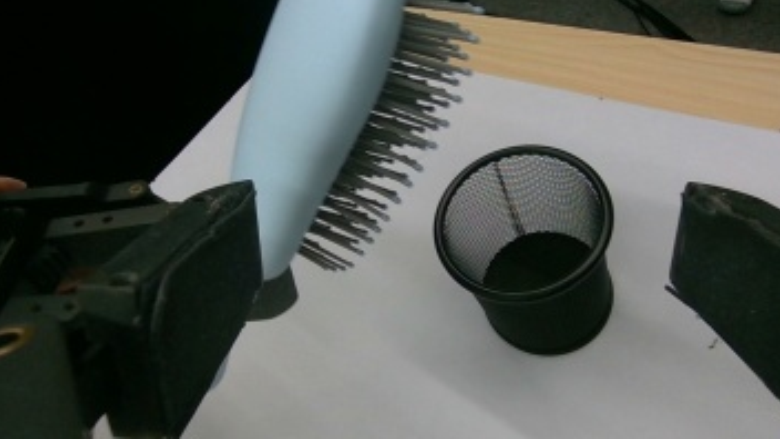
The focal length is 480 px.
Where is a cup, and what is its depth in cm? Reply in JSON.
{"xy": [521, 222], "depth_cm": 32.1}
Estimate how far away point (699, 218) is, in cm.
8.2
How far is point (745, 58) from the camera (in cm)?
39.4
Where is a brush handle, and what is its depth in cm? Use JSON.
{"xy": [324, 60], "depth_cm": 10.6}
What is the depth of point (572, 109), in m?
0.396
